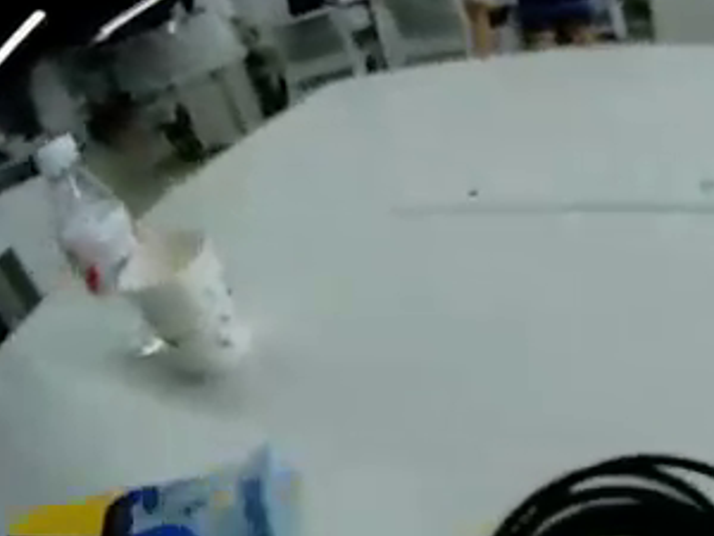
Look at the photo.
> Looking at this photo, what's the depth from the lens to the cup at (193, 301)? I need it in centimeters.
29.3 cm.
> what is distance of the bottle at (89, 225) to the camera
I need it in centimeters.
31.9 cm.
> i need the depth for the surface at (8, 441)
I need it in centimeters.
33.6 cm.
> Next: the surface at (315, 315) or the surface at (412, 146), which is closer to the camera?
The surface at (315, 315).
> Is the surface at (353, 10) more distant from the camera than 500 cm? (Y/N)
N.
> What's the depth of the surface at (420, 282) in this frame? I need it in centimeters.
34.0 cm.
